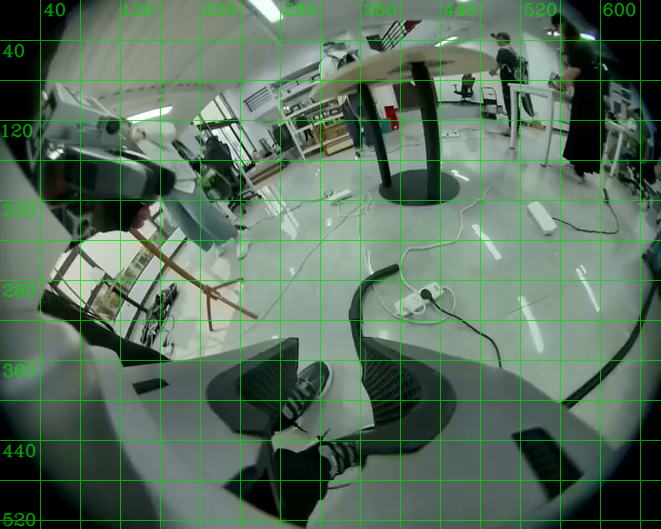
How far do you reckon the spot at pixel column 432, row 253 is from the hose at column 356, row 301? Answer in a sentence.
The distance of the spot at pixel column 432, row 253 from the hose at column 356, row 301 is about 0.401 m.

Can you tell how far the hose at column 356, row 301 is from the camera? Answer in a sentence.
Looking through the camera, the hose at column 356, row 301 is about 0.578 m away.

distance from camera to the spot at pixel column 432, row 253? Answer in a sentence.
The spot at pixel column 432, row 253 has a depth from the camera of 0.619 m.

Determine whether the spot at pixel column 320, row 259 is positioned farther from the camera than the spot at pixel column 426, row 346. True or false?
True

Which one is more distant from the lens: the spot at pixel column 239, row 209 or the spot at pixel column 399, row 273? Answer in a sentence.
When the spot at pixel column 239, row 209 and the spot at pixel column 399, row 273 are compared by camera distance, the farther is the spot at pixel column 239, row 209.

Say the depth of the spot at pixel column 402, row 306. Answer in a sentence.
The photo places the spot at pixel column 402, row 306 at a depth of 0.515 m.

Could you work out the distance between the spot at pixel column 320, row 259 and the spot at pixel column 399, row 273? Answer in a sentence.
The straight-line distance between the spot at pixel column 320, row 259 and the spot at pixel column 399, row 273 is 0.418 m.

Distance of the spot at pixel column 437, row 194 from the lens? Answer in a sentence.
The distance between the camera and the spot at pixel column 437, row 194 comes out to 0.779 m.

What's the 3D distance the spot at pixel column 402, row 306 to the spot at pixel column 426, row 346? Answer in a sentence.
Going straight from the spot at pixel column 402, row 306 to the spot at pixel column 426, row 346 covers 0.158 m.

